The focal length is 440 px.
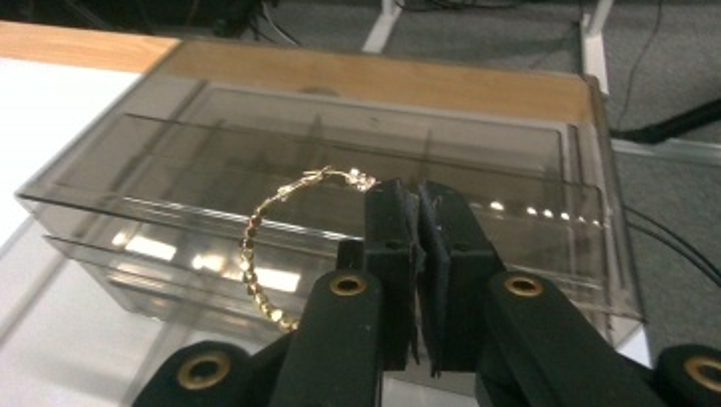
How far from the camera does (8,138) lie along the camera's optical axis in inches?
14.38

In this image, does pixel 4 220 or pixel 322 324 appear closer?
pixel 322 324

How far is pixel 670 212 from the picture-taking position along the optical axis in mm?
1072

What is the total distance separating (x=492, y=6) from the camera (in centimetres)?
170.0

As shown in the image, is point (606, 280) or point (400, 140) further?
point (400, 140)

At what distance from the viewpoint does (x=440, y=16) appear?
5.471 feet

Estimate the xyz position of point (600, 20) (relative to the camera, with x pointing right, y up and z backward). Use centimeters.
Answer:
(82.6, 63.0, -146.1)

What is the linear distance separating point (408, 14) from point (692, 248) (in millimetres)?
1239

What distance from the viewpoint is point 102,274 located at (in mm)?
217

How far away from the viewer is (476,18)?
1.648 meters

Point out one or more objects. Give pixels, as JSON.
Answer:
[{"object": "box", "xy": [344, 186]}, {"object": "gold bracelet", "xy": [270, 246]}]

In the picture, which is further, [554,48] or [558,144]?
[554,48]

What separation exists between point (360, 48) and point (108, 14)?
0.832m

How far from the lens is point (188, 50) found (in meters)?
0.254

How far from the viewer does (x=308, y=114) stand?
0.896 feet

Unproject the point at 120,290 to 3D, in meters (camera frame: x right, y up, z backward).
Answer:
(-0.128, -0.046, -0.234)

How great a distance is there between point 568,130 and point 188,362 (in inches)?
9.31

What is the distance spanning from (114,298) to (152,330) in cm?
2.8
